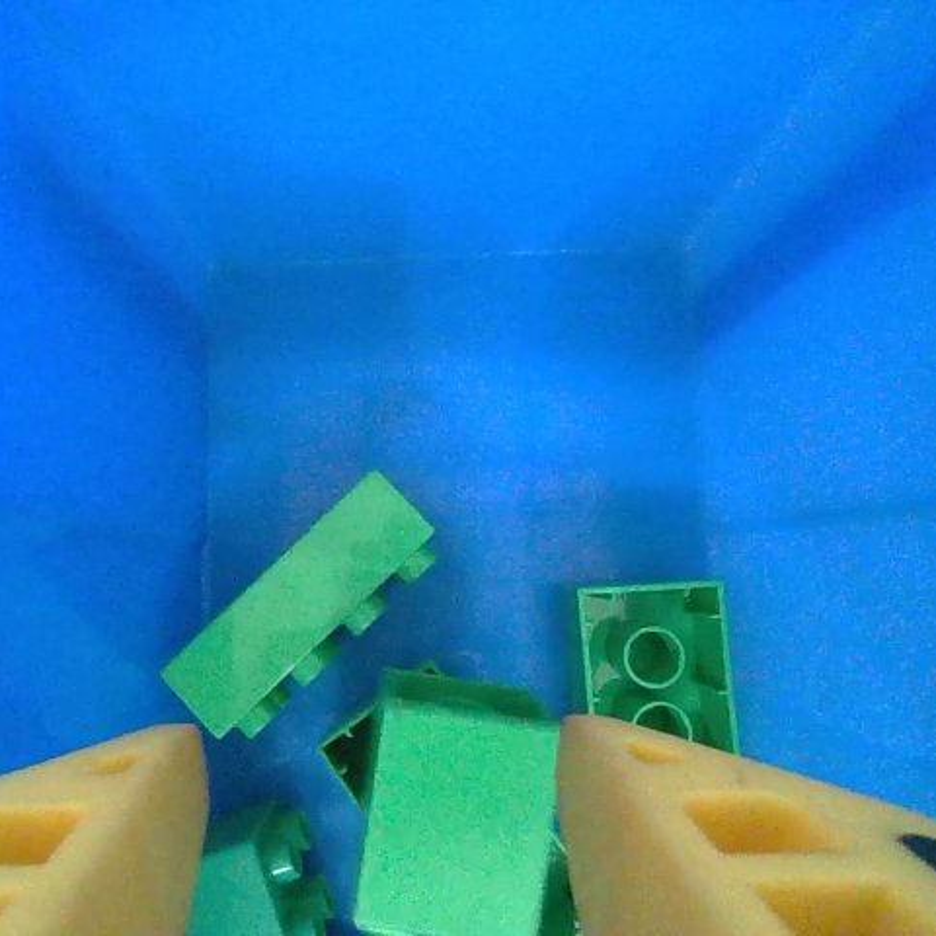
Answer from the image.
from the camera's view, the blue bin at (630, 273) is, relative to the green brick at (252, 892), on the right.
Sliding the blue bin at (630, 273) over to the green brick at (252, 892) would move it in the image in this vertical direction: down.
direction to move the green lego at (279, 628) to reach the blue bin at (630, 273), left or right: right
